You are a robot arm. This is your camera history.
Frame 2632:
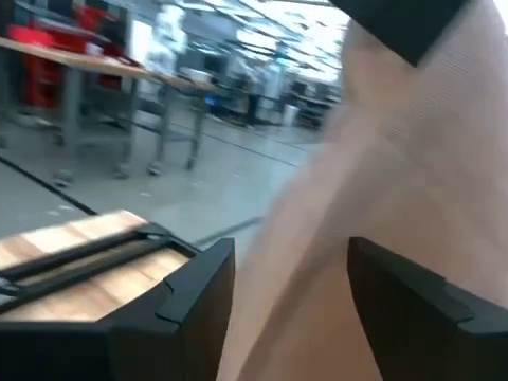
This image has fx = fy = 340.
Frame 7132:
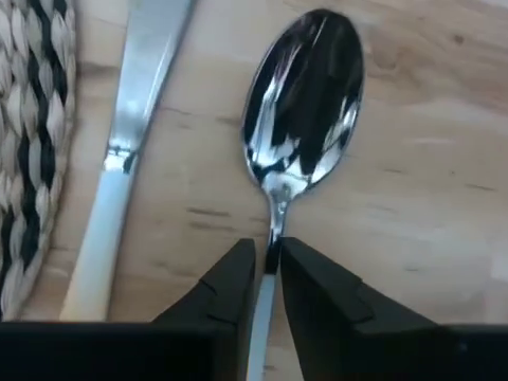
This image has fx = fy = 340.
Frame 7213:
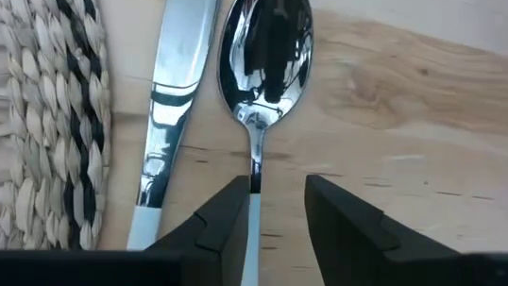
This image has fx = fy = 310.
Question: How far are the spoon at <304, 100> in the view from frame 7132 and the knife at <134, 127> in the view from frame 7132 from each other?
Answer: Around 0.2 feet.

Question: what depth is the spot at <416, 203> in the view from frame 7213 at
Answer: The spot at <416, 203> in the view from frame 7213 sits about 0.4 feet away.

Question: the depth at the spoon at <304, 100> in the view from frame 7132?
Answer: Around 0.4 feet.

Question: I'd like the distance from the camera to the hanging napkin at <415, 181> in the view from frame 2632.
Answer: I'd estimate 0.3 feet.

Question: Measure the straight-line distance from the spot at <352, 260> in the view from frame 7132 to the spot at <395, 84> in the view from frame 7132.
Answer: Around 0.2 feet.

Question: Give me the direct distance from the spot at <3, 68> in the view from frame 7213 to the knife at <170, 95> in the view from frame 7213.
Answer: Estimated: 0.2 feet.

